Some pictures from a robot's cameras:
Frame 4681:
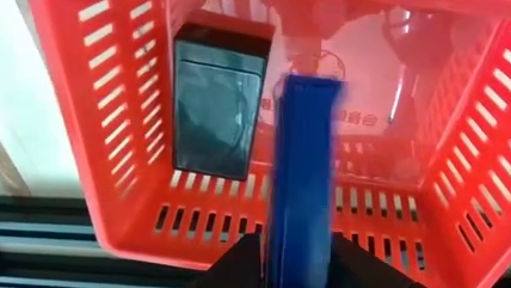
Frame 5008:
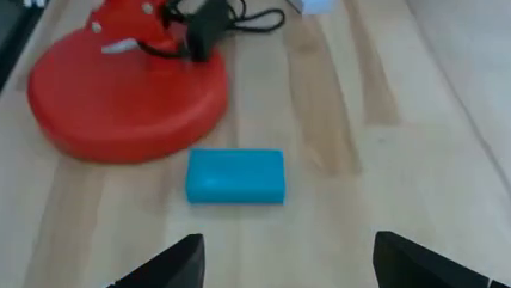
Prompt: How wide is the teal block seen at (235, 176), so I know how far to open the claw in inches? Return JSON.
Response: {"estimate_in": 1.5}

